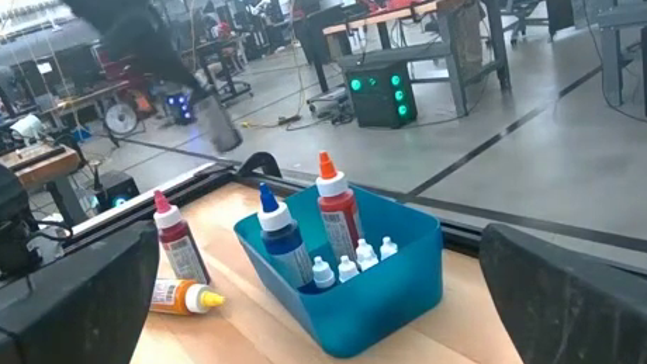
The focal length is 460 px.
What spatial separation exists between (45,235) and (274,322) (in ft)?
1.475

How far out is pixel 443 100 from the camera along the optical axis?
3.617m

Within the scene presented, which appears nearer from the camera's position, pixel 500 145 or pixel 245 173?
pixel 245 173

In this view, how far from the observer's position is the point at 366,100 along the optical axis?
11.257ft

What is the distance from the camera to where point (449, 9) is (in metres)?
2.897

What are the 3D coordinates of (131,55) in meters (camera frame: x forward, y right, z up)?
(0.433, -0.189, 0.125)

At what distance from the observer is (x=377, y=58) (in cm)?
338.8

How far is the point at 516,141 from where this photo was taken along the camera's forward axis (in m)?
2.597

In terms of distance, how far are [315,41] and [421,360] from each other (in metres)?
3.989

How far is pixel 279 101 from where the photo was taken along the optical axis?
168.99 inches

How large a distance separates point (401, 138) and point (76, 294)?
3107mm

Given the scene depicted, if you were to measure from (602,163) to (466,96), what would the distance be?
121.0cm

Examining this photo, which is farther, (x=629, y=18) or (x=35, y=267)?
(x=629, y=18)

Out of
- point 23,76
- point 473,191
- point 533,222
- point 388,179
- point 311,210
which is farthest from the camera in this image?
point 23,76

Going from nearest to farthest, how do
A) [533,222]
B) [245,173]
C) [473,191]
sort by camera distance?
[245,173], [533,222], [473,191]

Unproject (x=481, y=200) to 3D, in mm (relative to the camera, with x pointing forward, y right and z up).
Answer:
(2107, 696, -81)

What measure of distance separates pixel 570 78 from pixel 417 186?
164.6cm

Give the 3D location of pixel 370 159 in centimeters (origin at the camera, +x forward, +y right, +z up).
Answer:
(290.5, 28.7, 14.0)

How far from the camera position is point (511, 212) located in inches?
76.65

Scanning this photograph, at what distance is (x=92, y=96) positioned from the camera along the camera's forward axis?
3.867 m

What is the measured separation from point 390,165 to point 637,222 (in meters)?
1.290

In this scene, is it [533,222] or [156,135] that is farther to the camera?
[156,135]

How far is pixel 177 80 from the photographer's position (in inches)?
18.92
